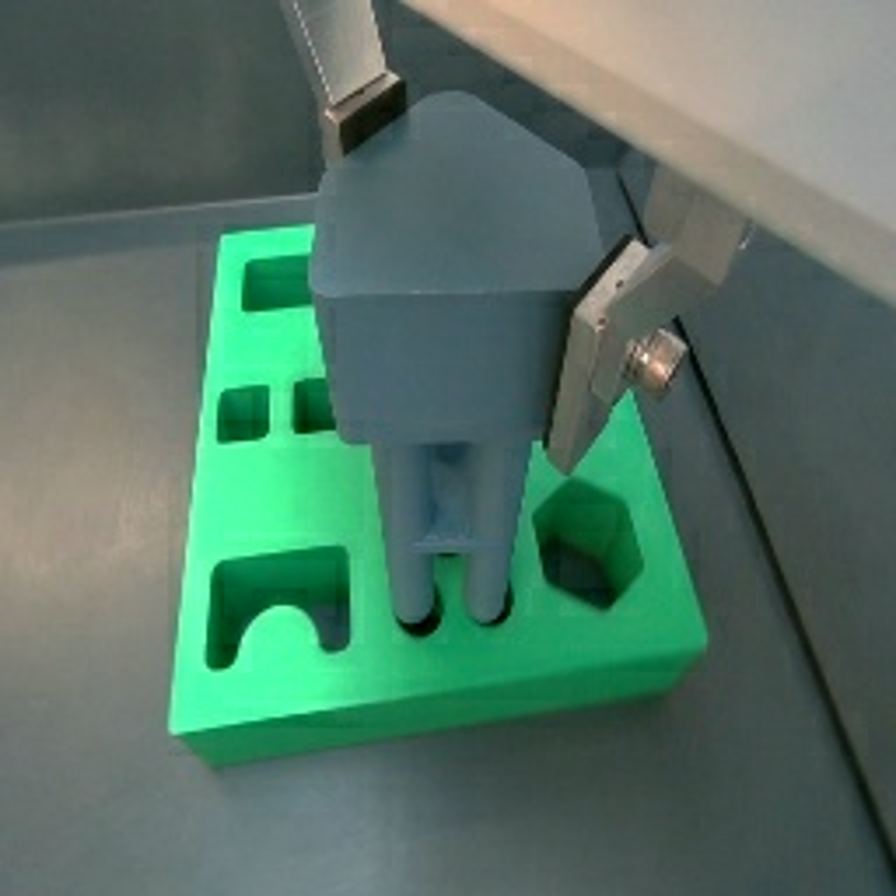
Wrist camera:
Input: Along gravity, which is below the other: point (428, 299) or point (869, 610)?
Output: Point (869, 610)
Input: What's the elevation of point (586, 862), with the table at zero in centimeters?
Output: About 0.0 centimeters
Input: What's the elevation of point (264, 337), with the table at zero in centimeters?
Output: About 5.0 centimeters
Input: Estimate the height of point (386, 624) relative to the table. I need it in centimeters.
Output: About 5.0 centimeters
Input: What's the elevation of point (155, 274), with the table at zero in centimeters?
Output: About 0.0 centimeters
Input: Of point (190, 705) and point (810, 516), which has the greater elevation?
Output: Point (190, 705)
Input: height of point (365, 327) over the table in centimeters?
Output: About 18.4 centimeters
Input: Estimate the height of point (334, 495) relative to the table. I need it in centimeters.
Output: About 5.0 centimeters
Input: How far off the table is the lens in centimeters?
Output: About 27.8 centimeters
